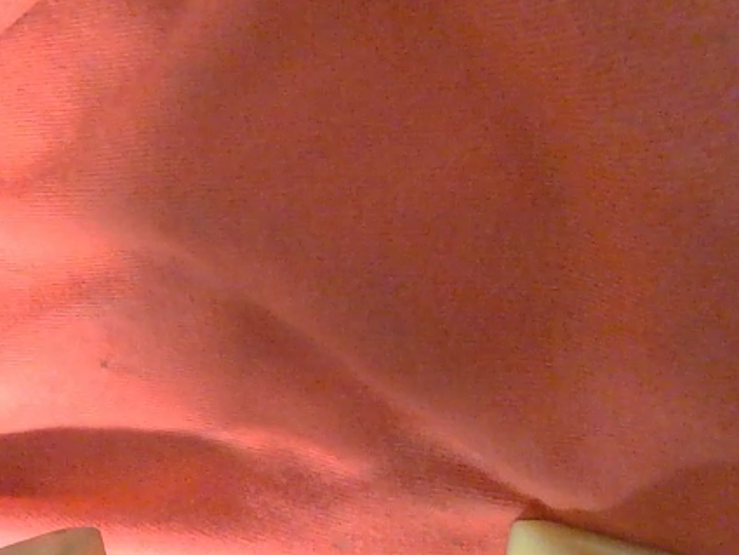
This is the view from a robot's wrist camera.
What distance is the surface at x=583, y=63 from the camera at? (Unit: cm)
about 7.9 cm
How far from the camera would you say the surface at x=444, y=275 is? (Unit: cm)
about 8.7 cm
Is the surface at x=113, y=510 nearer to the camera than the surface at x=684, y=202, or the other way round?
the surface at x=684, y=202
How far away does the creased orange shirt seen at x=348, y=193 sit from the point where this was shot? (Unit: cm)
about 8.9 cm
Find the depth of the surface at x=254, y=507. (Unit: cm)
about 10.1 cm
